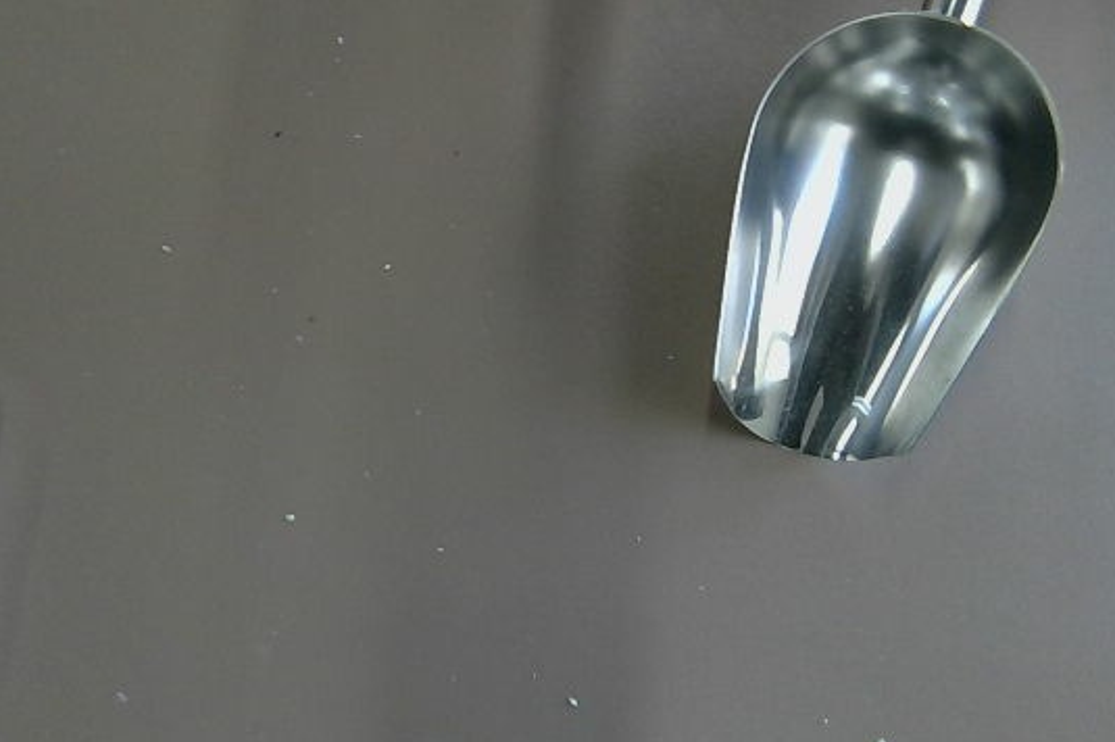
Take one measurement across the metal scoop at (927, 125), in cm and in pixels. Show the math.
True span ≈ 9.2 cm
Edge pixels: (772, 82), (1059, 163)
Apparent span = √((1059 - 772)² + (163 - 82)²) = 298 px
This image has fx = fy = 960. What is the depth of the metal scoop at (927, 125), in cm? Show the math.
Depth = focal length × true span / apparent span = 960 × 9.2 / 298 = 29.6 cm
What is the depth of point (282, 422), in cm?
34.9
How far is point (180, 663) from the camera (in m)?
0.338
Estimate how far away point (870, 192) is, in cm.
32.0
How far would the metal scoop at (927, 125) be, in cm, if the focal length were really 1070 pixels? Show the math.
Depth = focal length × true span / apparent span = 1070 × 9.2 / 298 = 33.0 cm
